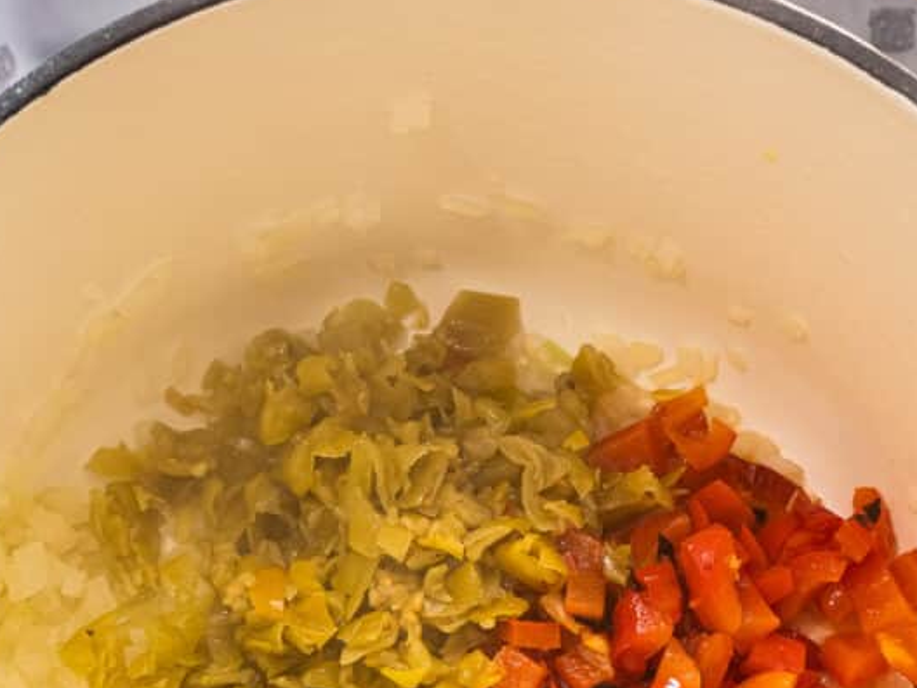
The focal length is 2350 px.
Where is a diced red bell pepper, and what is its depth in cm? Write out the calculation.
Pixel: (712, 575)
Opposite edges: (702, 529), (723, 631)
Span in pixels = sqrt((723 - 702)^2 + (631 - 529)^2) = 104 px
Actual span: about 2.5 cm
Distance = focal length * actual span / span in pixels = 2350 * 2.5 / 104 = 56.5 cm
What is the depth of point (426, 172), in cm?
58.2
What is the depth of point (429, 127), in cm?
56.6
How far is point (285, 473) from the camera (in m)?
0.584
